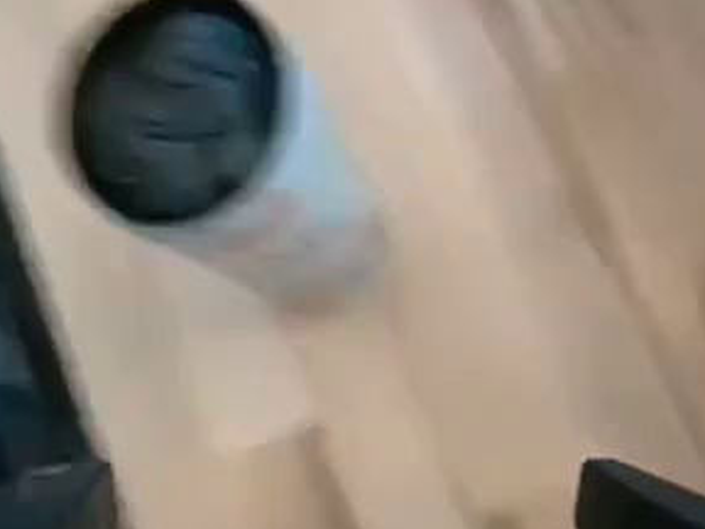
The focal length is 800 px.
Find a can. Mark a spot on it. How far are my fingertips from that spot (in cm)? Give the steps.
Where the fingertips would meet: pixel (360, 491), depth: about 10.9 cm
Can: pixel (209, 157), depth: about 17.2 cm
Ahead = object depth - fingertip depth = 17.2 - 10.9 = 6.3 cm
Right of the fingertips: about -2.7 cm
Down from the fingertips: about -6.1 cm
Distance = sqrt(ahead^2 + right^2 + down^2) = sqrt(6.3^2 + (-2.7)^2 + (-6.1)^2) = 9.2 cm
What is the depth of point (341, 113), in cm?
32.6
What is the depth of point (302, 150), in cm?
18.0
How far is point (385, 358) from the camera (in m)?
0.32
